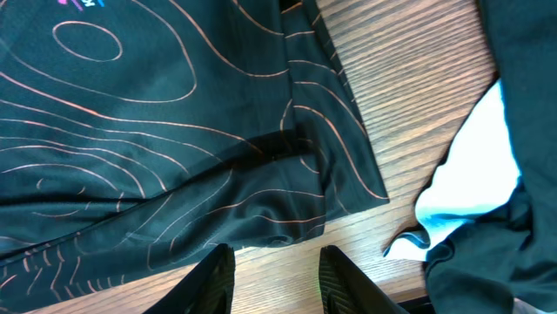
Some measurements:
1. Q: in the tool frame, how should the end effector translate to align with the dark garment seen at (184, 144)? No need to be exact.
The planar move that aligns the end effector with the dark garment seen at (184, 144) is 5 cm to the left and 1 cm up.
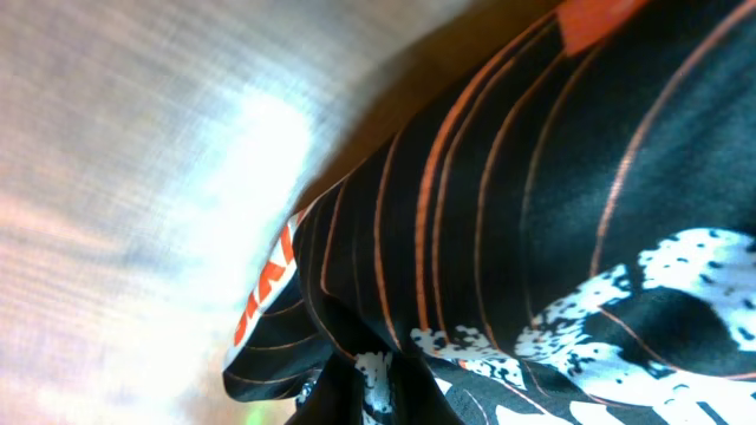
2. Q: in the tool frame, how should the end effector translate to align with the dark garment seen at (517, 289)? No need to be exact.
The planar move that aligns the end effector with the dark garment seen at (517, 289) is 3 cm to the right and 2 cm up.
